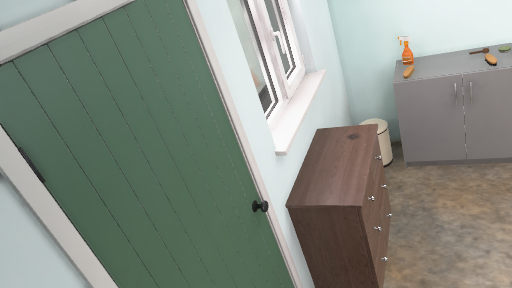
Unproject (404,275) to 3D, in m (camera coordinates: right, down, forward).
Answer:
(0.914, 0.810, 2.378)

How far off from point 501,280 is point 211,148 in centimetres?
185.5

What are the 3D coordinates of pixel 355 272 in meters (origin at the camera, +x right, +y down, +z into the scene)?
(0.556, 0.718, 2.157)

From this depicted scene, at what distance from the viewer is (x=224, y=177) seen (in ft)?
5.002

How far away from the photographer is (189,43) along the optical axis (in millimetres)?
1375

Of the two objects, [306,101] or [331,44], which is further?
[331,44]

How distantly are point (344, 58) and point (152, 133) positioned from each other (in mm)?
2467

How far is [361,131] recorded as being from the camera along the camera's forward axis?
2.402 meters

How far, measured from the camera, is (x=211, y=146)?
1457 millimetres

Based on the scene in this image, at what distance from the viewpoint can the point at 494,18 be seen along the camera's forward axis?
2.741m

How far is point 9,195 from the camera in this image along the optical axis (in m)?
0.783

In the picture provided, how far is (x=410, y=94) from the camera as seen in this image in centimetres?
282.6

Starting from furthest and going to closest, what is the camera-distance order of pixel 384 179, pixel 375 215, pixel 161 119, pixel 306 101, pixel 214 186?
pixel 384 179 → pixel 306 101 → pixel 375 215 → pixel 214 186 → pixel 161 119

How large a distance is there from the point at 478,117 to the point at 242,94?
1950mm

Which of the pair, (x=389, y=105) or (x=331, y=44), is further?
(x=389, y=105)

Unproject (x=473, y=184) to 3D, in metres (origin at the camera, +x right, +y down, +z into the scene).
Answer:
(1.597, 0.297, 2.836)

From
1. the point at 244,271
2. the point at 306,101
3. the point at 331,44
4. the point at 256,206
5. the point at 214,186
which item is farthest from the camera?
the point at 331,44

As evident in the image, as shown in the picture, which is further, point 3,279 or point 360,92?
point 360,92

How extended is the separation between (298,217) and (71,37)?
1466 millimetres

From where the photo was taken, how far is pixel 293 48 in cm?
255.3

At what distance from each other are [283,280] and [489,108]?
6.238 feet

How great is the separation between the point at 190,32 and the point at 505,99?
2.289 meters

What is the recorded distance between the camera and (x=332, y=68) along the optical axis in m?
3.078
